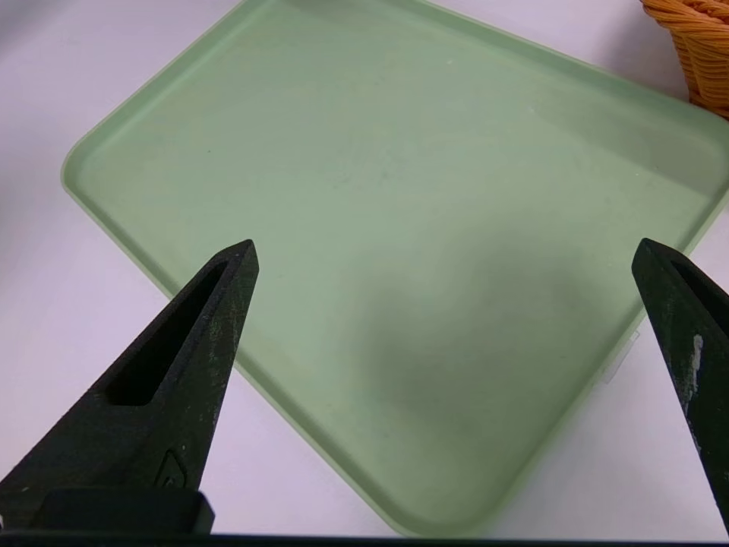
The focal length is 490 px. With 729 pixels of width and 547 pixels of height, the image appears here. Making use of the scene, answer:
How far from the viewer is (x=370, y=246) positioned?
286 millimetres

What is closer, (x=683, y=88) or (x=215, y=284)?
(x=215, y=284)

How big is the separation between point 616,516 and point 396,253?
165 mm

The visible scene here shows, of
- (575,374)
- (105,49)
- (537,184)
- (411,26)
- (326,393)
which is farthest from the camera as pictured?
(105,49)

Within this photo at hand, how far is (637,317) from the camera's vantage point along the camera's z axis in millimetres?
224

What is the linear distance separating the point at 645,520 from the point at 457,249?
0.501 ft

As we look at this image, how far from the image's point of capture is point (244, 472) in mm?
248

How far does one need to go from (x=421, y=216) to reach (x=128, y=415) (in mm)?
230

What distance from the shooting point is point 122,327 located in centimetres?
31.0

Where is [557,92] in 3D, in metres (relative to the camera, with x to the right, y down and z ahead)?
(0.121, -0.114, 0.300)

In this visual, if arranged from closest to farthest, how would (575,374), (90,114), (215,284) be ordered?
1. (215,284)
2. (575,374)
3. (90,114)

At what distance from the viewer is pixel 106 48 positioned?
18.04 inches

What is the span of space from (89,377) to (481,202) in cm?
25.1

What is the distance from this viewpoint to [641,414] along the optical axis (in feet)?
0.69

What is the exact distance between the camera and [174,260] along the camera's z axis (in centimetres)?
32.1

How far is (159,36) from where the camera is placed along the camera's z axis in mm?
444

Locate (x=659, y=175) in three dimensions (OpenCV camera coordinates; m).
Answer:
(0.161, -0.053, 0.257)

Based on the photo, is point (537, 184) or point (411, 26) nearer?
point (537, 184)

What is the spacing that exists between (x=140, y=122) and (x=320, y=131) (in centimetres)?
15.5

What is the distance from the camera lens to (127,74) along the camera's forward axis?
43.2 cm

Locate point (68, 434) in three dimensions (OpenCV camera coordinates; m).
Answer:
(-0.040, 0.022, 0.070)

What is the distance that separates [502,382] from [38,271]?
317 mm
